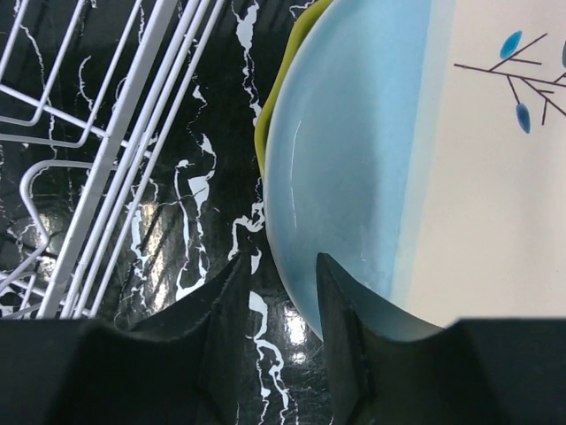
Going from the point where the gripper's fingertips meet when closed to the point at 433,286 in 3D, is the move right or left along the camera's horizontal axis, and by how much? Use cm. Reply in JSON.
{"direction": "right", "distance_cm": 7.2}

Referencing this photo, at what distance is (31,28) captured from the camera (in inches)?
8.79

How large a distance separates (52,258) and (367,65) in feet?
0.786

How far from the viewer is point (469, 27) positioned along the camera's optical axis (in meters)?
0.149

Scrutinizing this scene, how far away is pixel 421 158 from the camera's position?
16.4cm

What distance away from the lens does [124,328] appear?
248 millimetres

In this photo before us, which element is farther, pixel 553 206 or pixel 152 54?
pixel 553 206

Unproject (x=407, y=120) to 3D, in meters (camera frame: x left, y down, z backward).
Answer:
(-0.056, -0.044, -0.161)

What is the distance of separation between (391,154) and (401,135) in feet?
0.033

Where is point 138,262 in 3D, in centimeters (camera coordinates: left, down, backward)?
(10.4, 3.2, -24.2)

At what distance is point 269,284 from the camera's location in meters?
0.244

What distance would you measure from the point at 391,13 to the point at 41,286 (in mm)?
275

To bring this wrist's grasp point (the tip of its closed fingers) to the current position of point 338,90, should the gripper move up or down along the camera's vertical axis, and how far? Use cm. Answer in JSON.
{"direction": "up", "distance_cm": 7.3}

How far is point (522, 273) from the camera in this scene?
0.162 m

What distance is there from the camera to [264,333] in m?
0.249

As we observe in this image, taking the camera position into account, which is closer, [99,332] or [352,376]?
[99,332]

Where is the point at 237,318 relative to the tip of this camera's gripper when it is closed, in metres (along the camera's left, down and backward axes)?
(0.013, 0.012, 0.043)

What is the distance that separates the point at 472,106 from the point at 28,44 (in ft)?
0.886

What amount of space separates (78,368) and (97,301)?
24.5 centimetres

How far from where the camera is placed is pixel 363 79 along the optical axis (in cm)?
14.9

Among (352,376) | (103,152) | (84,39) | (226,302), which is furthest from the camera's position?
(84,39)

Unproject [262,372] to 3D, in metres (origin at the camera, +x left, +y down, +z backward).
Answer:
(0.018, 0.114, -0.252)

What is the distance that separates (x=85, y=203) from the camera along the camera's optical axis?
0.122 metres

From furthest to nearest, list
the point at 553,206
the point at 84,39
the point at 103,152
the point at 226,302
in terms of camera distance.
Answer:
the point at 84,39 > the point at 553,206 > the point at 103,152 > the point at 226,302

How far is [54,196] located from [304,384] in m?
0.222

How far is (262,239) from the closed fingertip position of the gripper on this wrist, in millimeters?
93

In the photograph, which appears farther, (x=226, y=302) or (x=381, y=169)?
(x=381, y=169)
